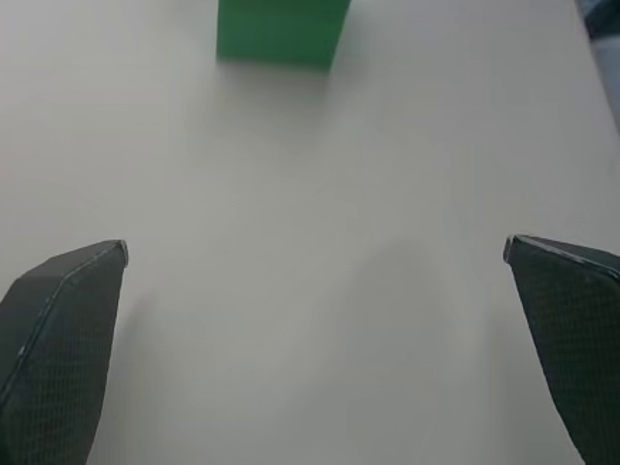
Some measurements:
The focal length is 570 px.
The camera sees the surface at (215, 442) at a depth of 10.1 cm.
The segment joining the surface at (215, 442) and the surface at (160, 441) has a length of 1.0 cm.
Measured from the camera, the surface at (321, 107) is 14.5 cm away.
